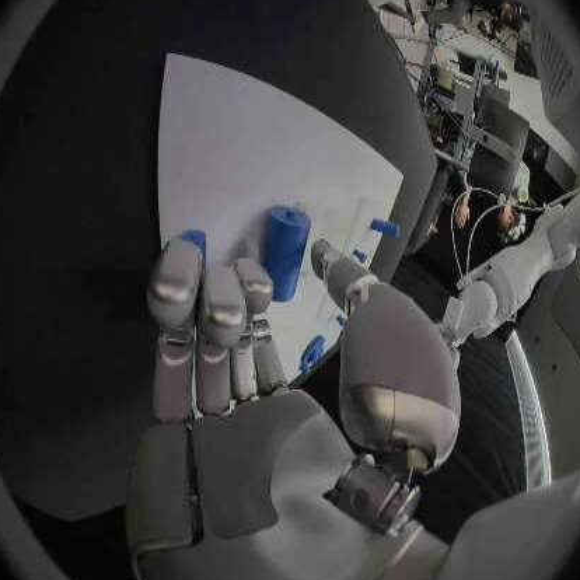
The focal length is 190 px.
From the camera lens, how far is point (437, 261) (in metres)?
2.520

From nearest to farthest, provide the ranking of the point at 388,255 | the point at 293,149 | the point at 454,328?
1. the point at 293,149
2. the point at 454,328
3. the point at 388,255

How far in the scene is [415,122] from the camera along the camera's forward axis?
9.60 inches

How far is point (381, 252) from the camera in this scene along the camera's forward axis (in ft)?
1.397

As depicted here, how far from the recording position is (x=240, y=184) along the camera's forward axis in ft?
0.374

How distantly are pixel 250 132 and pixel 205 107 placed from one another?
0.104ft

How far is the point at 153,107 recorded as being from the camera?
6.2 centimetres

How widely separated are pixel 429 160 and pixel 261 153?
56.3cm

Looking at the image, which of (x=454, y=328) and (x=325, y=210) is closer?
(x=325, y=210)

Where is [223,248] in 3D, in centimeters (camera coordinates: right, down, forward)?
(-4.8, -2.4, 13.0)

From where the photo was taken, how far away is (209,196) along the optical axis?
10.4 centimetres

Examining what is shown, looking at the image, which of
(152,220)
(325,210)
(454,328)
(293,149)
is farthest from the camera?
(454,328)

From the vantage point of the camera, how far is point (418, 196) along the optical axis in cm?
47.0

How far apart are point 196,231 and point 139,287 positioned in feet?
0.168

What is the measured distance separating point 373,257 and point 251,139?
0.356 metres

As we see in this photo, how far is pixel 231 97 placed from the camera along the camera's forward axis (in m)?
0.081

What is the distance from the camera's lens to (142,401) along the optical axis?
0.141 metres

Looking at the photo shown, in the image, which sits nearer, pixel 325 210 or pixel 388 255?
pixel 325 210

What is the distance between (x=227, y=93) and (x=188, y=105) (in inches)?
0.90

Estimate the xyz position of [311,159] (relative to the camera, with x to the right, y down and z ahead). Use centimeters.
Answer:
(1.8, -8.8, 14.2)

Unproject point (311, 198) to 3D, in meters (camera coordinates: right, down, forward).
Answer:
(0.020, -0.068, 0.166)

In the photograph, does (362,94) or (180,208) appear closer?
(180,208)

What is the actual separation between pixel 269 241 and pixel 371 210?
19.6 cm
